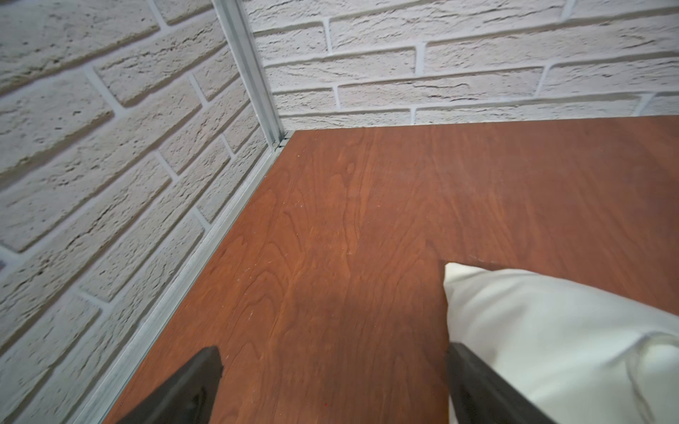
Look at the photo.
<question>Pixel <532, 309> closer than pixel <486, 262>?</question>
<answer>Yes</answer>
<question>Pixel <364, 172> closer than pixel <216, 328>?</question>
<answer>No</answer>
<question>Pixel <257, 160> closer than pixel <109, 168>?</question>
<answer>No</answer>
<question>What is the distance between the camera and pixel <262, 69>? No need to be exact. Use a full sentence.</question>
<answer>In this image, the depth of pixel <262, 69> is roughly 18 inches.</answer>
